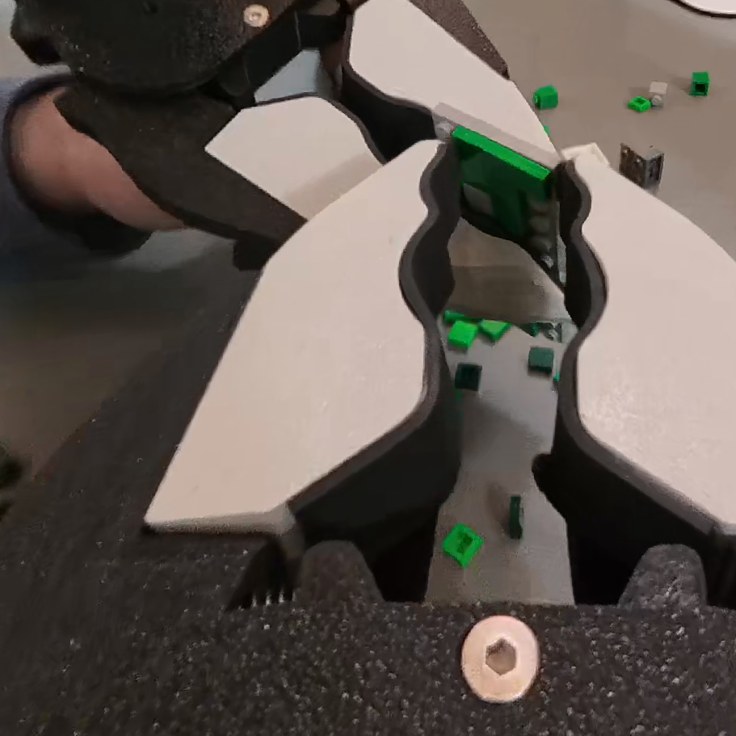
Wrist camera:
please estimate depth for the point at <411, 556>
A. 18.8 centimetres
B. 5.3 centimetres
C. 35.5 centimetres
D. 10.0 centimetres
A
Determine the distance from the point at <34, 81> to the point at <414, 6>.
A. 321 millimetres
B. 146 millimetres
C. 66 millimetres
B
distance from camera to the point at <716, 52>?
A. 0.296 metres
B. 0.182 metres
A
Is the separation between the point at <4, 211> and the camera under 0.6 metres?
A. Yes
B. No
A
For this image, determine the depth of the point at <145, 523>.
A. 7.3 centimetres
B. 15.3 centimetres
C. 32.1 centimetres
A
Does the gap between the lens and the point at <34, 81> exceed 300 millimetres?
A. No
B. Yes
A
